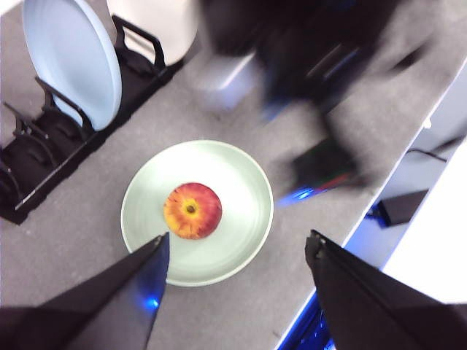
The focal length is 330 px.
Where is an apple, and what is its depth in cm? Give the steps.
Pixel: (192, 207)
Opposite edges: (167, 198), (218, 223)
Apparent span = sqrt((218 - 167)^2 + (223 - 198)^2) = 57 px
Physical span ≈ 6.8 cm
Distance = focal length * physical span / apparent span = 330 * 6.8 / 57 = 39.4 cm
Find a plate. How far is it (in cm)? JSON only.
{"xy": [203, 262], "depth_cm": 42.0}
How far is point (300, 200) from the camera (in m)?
0.450
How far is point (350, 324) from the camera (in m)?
0.095
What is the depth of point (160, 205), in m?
0.463
